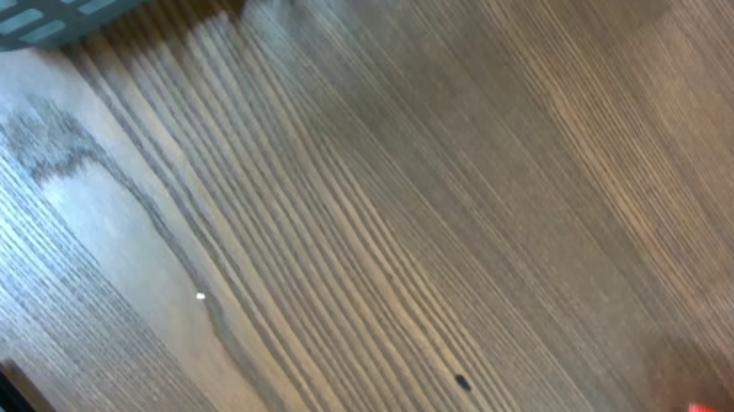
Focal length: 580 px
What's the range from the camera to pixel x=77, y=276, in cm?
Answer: 34.8 cm
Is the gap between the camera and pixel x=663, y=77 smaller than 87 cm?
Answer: yep
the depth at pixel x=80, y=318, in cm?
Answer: 34.8 cm
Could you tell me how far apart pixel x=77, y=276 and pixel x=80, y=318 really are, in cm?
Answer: 2.5 cm
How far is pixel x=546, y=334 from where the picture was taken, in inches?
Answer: 13.9 in
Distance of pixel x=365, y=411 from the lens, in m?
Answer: 0.351 m
